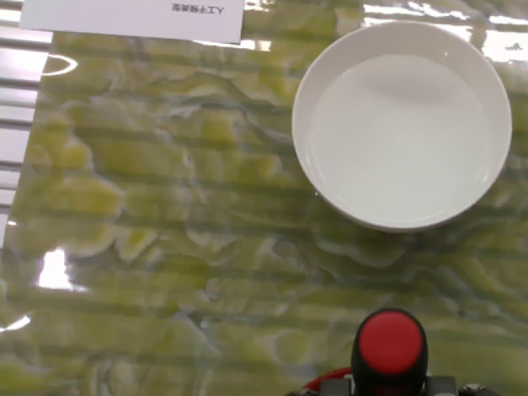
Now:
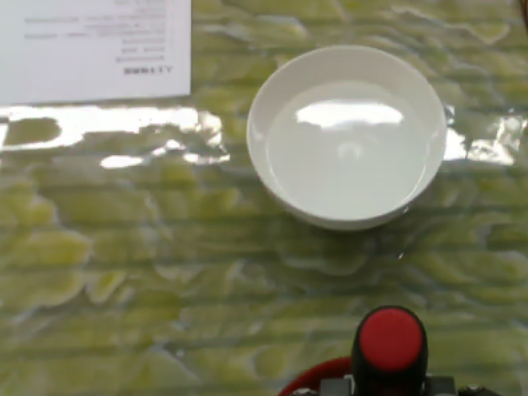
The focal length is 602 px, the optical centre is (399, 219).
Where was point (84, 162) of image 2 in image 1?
[124, 106]
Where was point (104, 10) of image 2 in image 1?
out of view
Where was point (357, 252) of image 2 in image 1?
[395, 244]
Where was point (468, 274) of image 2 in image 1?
[508, 286]
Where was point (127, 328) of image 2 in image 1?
[154, 291]
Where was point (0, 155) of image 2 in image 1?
[38, 87]
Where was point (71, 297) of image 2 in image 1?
[101, 250]
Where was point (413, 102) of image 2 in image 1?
[479, 92]
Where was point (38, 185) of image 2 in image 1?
[74, 125]
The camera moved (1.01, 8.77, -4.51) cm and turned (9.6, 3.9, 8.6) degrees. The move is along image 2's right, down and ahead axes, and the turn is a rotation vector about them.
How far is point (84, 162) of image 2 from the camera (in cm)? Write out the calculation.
Same point in image 1: (124, 106)
Lens distortion: small
Without the rotation = (124, 106) rotated by (-9.6, -3.9, -8.6) degrees = (70, 252)
Shift in y = 252 − 162 = 90 px
Pixels from centre = 252 − 219 = 33 px
Depth = (focal length × move down − pixels from centre × move ahead) / shift = (602 × 8.77 − 33 × (-4.51)) / 90 = (5279.54 − (-148.83)) / 90 = 5428.37 / 90 = 60.3 cm
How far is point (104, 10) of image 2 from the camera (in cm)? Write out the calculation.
Same point in image 1: out of view, so can't triangulate
Depth ≈ 67.4 cm
